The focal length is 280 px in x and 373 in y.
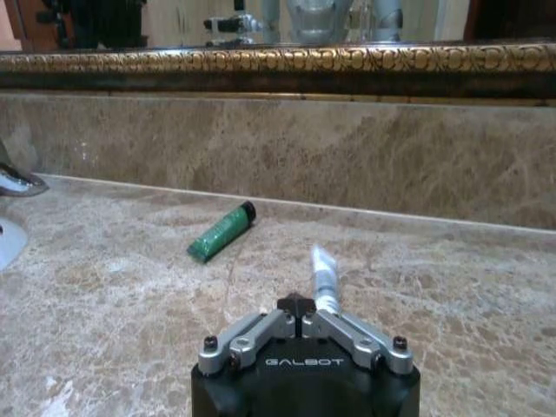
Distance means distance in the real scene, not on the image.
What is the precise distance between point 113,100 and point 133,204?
0.151 meters

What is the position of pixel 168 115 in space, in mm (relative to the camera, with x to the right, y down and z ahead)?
(-190, -126, 479)

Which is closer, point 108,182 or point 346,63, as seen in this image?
point 346,63

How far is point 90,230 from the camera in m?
0.412

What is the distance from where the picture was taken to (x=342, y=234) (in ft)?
1.254

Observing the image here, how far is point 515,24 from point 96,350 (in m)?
1.443

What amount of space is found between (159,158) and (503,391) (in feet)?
1.688

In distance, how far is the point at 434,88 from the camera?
1.194 ft

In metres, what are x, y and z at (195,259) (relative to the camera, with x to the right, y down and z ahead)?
(-0.106, 0.043, 0.353)

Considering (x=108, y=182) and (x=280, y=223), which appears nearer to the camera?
(x=280, y=223)

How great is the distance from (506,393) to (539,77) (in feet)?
0.930

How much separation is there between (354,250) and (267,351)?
9.27 inches

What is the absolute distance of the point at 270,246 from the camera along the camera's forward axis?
0.368 meters

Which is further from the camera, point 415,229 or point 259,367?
point 415,229

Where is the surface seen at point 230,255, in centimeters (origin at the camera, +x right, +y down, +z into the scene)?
(-6.3, 3.9, 35.5)

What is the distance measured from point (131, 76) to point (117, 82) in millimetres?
33

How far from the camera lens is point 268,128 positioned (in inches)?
17.25

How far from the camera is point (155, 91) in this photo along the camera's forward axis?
47.8cm

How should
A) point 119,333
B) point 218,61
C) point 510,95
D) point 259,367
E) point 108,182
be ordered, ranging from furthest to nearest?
1. point 108,182
2. point 218,61
3. point 510,95
4. point 119,333
5. point 259,367

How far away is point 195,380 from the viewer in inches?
4.73

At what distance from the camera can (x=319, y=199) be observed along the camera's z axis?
1.457 feet

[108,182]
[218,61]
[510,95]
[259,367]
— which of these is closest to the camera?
[259,367]

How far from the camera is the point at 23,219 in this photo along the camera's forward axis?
445 mm
